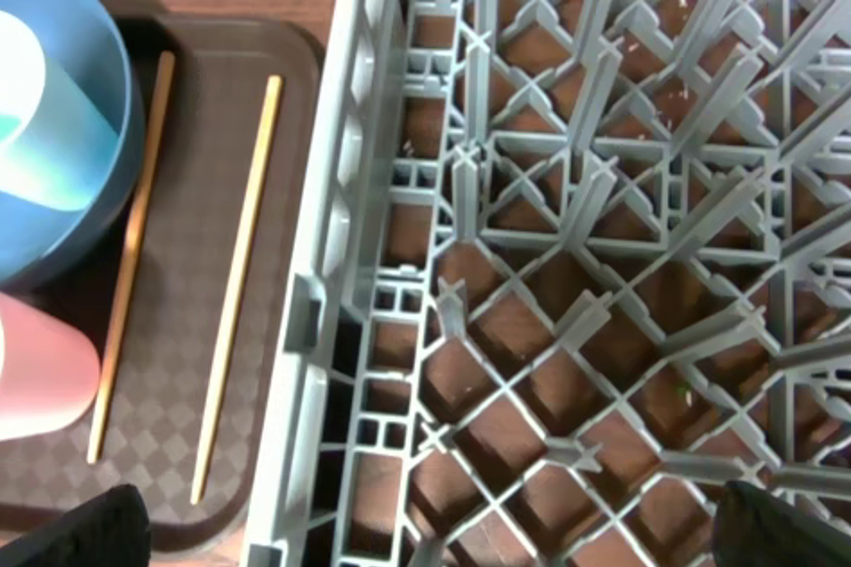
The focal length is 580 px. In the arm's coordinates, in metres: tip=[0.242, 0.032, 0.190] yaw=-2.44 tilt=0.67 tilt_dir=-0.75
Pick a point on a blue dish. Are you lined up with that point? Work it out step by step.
Blue dish: pixel (22, 239)
Where the gripper would land if lowered vertically: (457, 486)
Error right in the picture ≈ -0.248 m
Error up in the picture ≈ 0.135 m
Picture right, in the arm's axes = (cos(yaw), sin(yaw)) = (cos(-2.44), sin(-2.44)) = (-0.764, -0.645)
Picture up, in the arm's axes = (-sin(yaw), cos(yaw)) = (0.645, -0.764)
Move = error right · picture right + error up · picture up = -0.248 · (-0.764, -0.645) + 0.135 · (0.645, -0.764) = (0.277, 0.057) m
New position = tip + move = (0.242, 0.032) + (0.277, 0.057) = (0.519, 0.089) m
Length of the move = √(0.277² + 0.057²) = 0.283 m
Lined up (within 0.02 m)? 0.283 ≥ 0.02, so no
